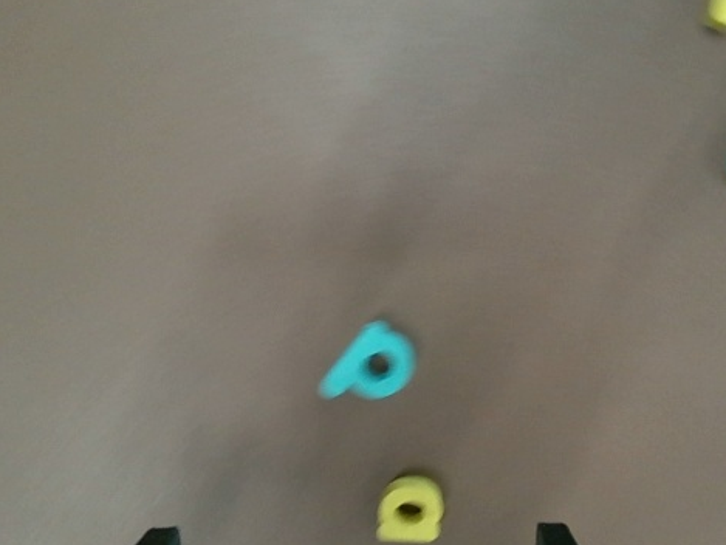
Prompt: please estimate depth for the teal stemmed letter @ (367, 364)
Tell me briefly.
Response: Maybe 227 mm.

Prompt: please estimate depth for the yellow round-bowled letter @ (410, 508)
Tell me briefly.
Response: Maybe 238 mm.

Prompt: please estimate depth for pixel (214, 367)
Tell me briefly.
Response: Maybe 229 mm.

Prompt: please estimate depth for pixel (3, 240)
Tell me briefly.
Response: Maybe 221 mm.

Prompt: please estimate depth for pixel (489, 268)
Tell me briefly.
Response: Maybe 222 mm.

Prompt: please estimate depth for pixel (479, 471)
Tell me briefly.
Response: Maybe 236 mm.

